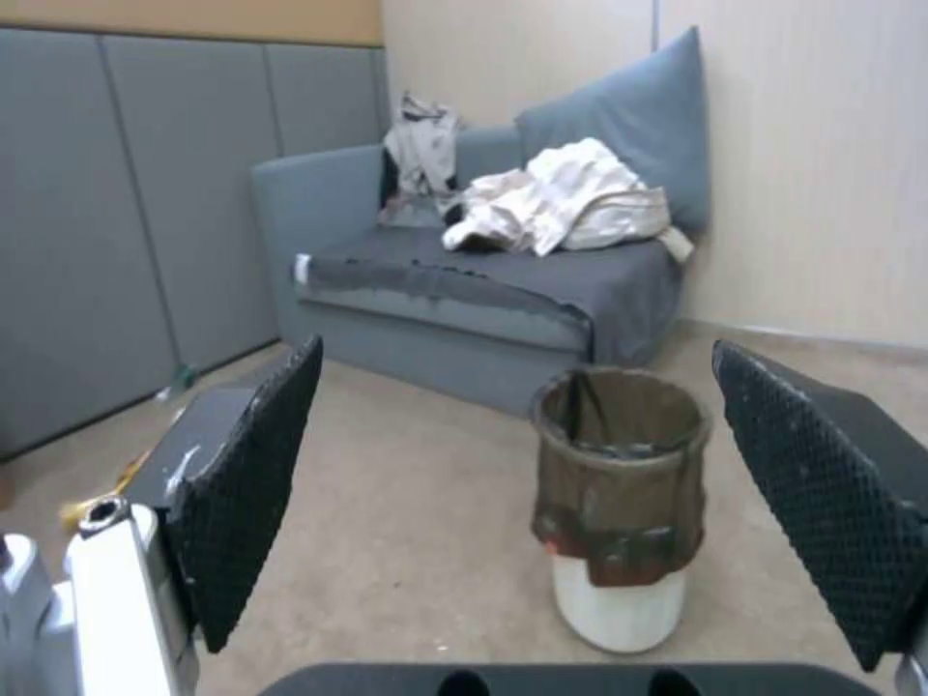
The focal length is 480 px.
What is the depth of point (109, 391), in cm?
163.1
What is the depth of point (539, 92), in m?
1.81
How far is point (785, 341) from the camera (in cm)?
143.9
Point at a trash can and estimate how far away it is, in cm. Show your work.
Position in the image: (620, 504)
Endpoints: (535, 509), (703, 509)
Apparent size = 703 - 535 = 168 px
Actual size ≈ 22.1 cm
Depth = focal length * actual size / apparent size = 480 * 22.1 / 168 = 63.1 cm
